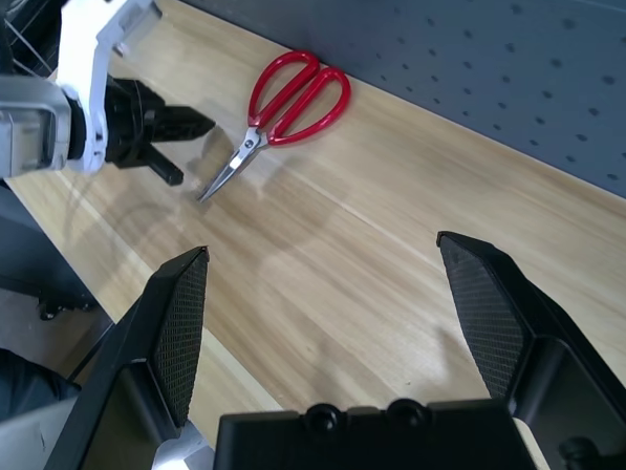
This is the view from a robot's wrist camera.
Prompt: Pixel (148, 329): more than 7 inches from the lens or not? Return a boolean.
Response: false

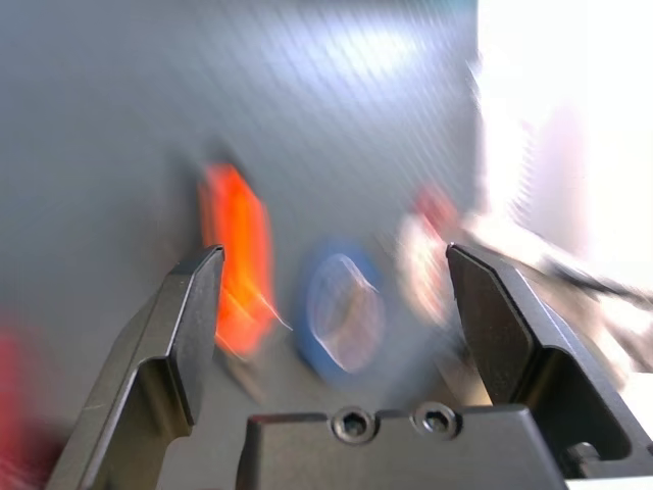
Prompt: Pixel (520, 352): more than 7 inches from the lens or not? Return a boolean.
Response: false

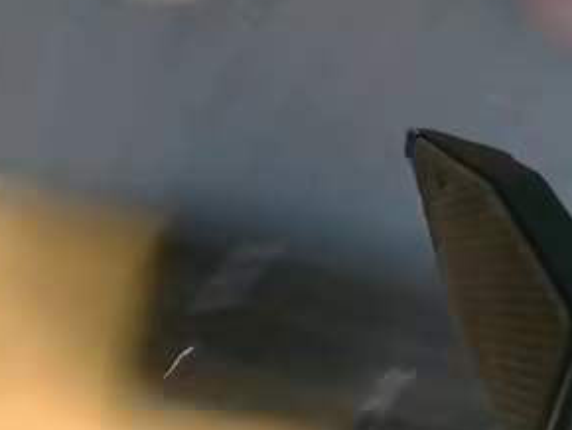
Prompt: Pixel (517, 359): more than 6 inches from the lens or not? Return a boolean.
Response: false

